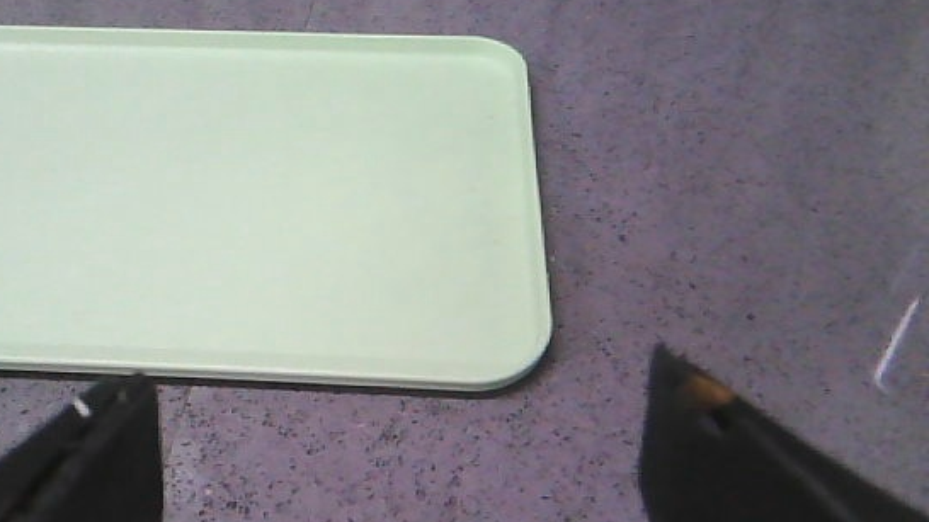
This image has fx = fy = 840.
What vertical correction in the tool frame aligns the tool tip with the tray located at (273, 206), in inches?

down: 3.1

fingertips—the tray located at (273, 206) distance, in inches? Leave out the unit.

12.3

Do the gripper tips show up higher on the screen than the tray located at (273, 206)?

no

